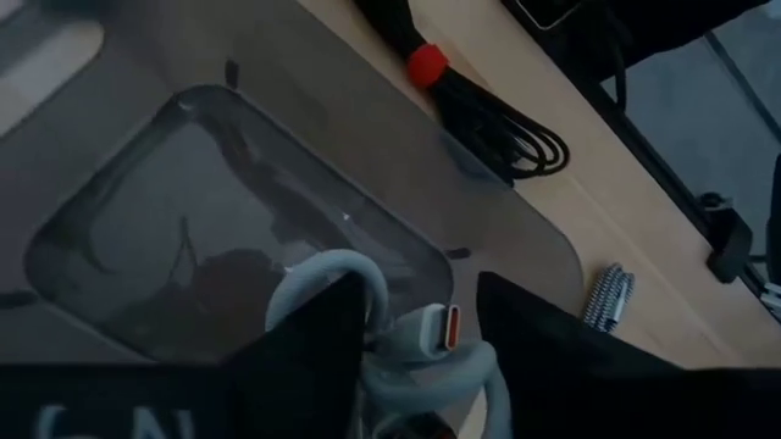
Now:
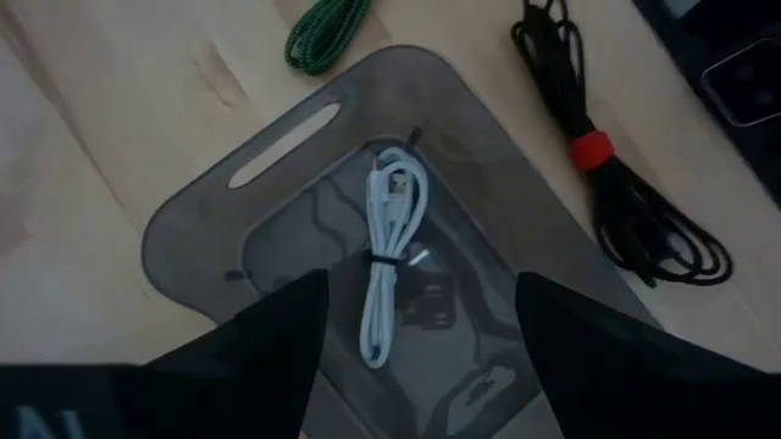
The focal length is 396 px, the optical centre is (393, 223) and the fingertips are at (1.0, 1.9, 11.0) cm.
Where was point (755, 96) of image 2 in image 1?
out of view
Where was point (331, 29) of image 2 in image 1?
out of view
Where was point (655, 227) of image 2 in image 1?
[501, 129]
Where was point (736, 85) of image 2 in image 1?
out of view
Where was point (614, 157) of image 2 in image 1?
[450, 69]
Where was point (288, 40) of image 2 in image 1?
out of view
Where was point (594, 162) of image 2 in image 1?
[433, 76]
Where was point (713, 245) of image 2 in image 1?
[550, 137]
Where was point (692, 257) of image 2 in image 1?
[536, 152]
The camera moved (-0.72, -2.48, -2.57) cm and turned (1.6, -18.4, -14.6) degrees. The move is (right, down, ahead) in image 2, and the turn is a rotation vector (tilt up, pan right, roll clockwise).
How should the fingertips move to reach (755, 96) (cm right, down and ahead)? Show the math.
Match in image 1: out of view, so can't triangulate
Estimated depth ≈ 22.7 cm
Right of the camera ≈ 21.1 cm
Down from the camera ≈ -7.4 cm
From the fingertips = (right, down, depth) − fingertips = (21.1, -7.4, 22.7) − (1.0, 1.9, 11.0) = (20.1, -9.3, 11.7) cm
Would the fingertips close on that exact spot? no
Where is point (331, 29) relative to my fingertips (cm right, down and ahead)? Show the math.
Match in image 1: out of view, so can't triangulate
Estimated depth ≈ 23.3 cm
Right of the camera = (x − centre x) × depth ÷ focal length = (331 − 393) × 23.3 ÷ 396 = -3.6 cm
Down from the camera = (y − centre y) × depth ÷ focal length = (29 − 223) × 23.3 ÷ 396 = -11.4 cm
From the fingertips = (right, down, depth) − fingertips = (-3.6, -11.4, 23.3) − (1.0, 1.9, 11.0) = (-4.6, -13.3, 12.3) cm
Would the fingertips close on that exact spot? no
